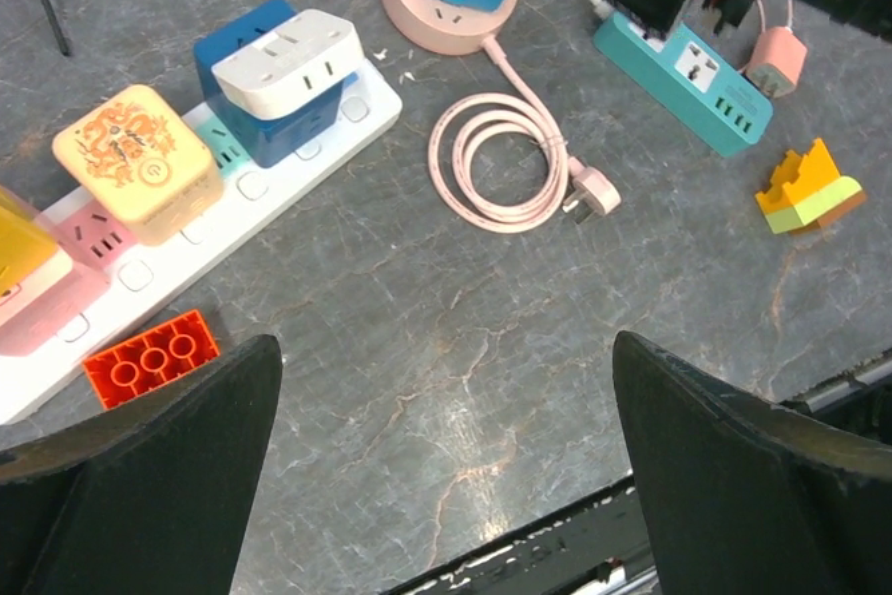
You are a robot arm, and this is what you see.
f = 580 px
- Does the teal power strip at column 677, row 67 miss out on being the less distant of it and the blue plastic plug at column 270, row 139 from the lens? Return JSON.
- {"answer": "yes"}
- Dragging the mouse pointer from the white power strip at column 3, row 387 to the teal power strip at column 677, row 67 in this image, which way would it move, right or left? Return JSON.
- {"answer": "right"}
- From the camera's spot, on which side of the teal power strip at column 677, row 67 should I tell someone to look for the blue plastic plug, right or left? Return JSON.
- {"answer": "left"}
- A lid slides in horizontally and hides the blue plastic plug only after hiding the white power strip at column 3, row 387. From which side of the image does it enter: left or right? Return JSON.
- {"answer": "left"}
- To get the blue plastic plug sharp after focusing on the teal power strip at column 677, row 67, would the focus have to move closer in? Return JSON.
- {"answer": "yes"}
